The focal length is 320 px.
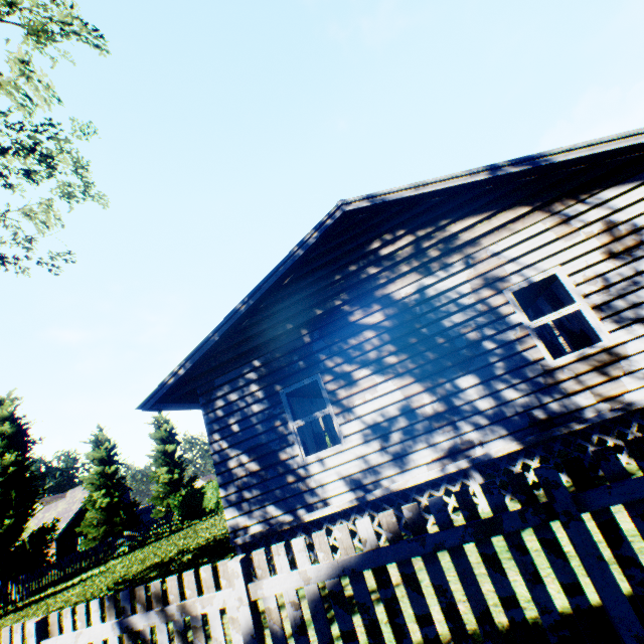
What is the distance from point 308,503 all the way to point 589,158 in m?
8.48

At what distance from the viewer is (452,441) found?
19.2ft

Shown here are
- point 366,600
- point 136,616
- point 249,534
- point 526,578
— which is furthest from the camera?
point 249,534

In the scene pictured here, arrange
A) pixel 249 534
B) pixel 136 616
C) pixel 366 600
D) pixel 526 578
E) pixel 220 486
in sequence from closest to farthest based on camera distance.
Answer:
pixel 526 578 → pixel 366 600 → pixel 136 616 → pixel 249 534 → pixel 220 486

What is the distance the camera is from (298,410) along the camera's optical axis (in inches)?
490

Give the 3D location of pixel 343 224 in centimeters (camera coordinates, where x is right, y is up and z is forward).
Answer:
(51, 230, 763)

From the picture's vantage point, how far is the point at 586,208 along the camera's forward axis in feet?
19.6

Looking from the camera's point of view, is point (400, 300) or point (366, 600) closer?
point (366, 600)

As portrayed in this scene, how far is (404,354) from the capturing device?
21.3 feet

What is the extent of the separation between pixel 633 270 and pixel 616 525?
214 inches

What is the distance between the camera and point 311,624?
4164mm

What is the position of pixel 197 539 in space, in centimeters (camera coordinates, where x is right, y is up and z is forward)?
(-583, -1021, 1509)

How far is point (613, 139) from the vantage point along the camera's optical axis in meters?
5.54

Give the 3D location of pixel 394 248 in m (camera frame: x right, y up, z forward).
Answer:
(1.60, 1.62, 7.06)

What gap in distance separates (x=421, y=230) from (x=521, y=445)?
177 inches

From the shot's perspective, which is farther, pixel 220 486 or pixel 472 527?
pixel 220 486

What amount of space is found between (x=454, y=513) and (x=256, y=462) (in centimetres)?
405

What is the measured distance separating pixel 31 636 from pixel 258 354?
5189 mm

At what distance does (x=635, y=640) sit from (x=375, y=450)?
15.0 feet

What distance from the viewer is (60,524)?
37.2 m

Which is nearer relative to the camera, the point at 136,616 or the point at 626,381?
the point at 136,616

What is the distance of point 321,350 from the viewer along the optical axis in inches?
279

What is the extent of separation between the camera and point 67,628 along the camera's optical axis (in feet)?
10.3
